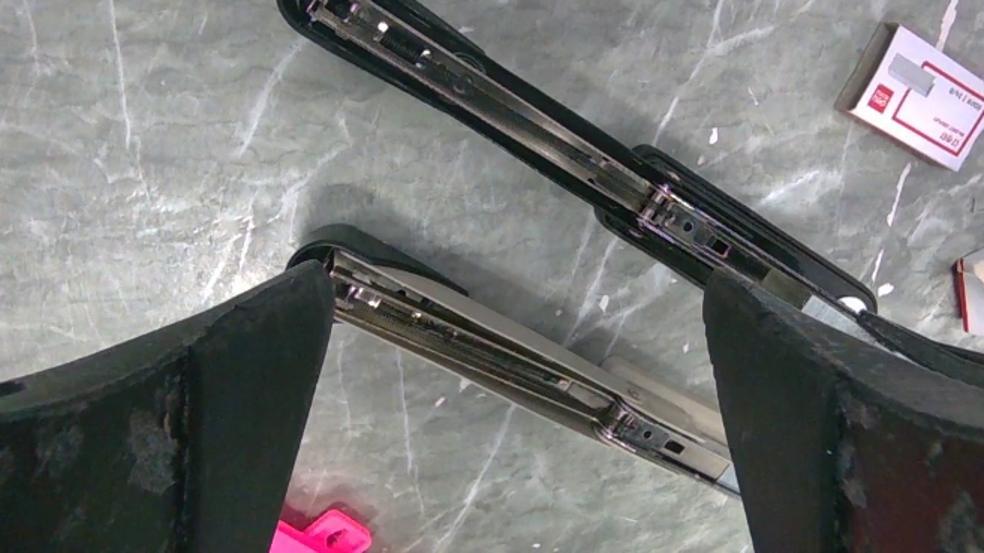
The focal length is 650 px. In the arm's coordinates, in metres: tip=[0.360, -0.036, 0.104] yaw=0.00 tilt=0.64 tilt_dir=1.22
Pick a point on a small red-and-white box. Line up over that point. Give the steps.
Small red-and-white box: pixel (911, 92)
Going straight down, the gripper lands at: (460, 169)
Error right in the picture ≈ 0.185 m
Error up in the picture ≈ 0.027 m
Picture right, in the arm's axes = (cos(yaw), sin(yaw)) = (cos(0.00), sin(0.00)) = (1.000, 0.000)
Picture up, in the arm's axes = (-sin(yaw), cos(yaw)) = (0.000, 1.000)
Move = error right * picture right + error up * picture up = 0.185 * (1.000, 0.000) + 0.027 * (0.000, 1.000) = (0.185, 0.027) m
New position = tip + move = (0.360, -0.036) + (0.185, 0.027) = (0.545, -0.009) m
Length of the move = sqrt(0.185^2 + 0.027^2) = 0.187 m
Already lined up (within 0.02 m)? 0.187 >= 0.02, so no
